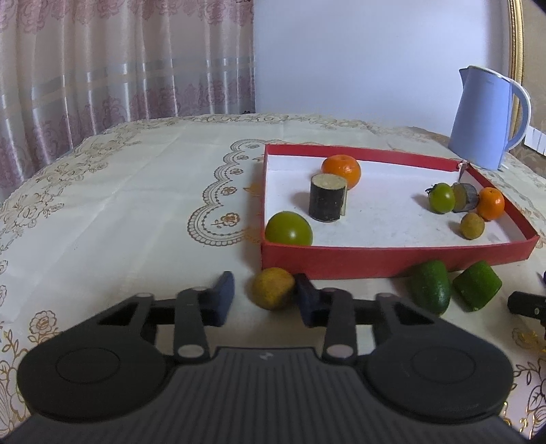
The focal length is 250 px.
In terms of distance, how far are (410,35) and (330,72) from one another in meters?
0.440

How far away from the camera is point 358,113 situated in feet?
3.569

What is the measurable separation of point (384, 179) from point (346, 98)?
0.944 meters

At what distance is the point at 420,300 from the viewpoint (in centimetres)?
14.6

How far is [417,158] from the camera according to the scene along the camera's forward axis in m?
0.313

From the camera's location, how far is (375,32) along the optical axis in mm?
836

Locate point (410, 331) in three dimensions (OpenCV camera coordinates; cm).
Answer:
(4.4, 3.5, 6.3)

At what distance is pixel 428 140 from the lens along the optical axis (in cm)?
52.5

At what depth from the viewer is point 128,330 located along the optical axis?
6.5cm

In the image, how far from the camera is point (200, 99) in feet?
3.325

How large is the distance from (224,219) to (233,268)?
0.066m

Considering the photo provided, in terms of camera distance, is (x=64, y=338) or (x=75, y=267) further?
(x=75, y=267)

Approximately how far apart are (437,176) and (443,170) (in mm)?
16

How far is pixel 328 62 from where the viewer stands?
3.331ft

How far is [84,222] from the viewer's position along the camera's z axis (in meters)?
0.229

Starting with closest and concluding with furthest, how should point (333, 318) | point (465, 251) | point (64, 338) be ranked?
1. point (64, 338)
2. point (333, 318)
3. point (465, 251)

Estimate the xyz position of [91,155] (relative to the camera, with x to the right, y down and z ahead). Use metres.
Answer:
(-0.344, -0.120, 0.407)

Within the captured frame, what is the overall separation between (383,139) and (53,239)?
0.579 meters

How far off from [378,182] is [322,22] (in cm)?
106.0

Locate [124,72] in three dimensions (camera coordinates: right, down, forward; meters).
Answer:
(-0.467, -0.472, 0.644)

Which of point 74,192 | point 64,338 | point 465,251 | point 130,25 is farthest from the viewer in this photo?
point 130,25

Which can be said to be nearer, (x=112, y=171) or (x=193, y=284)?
(x=193, y=284)

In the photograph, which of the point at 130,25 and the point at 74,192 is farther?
the point at 130,25
